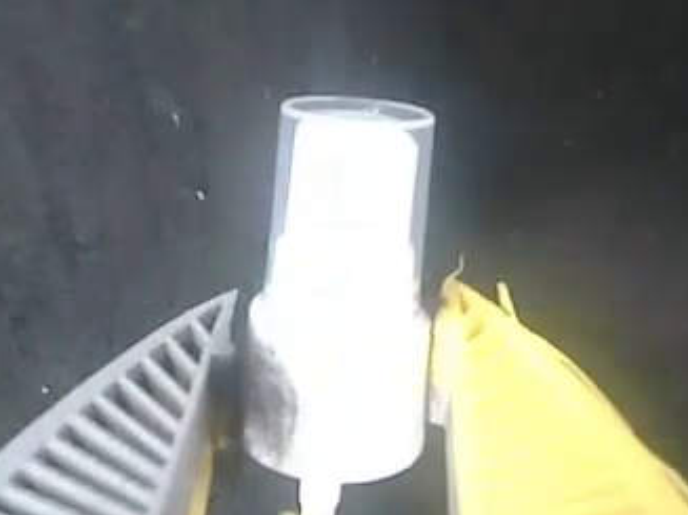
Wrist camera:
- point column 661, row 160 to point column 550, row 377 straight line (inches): 1.9
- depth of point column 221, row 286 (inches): 6.3
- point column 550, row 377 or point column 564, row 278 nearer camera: point column 550, row 377
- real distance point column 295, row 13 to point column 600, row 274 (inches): 2.5
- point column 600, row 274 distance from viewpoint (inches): 6.0
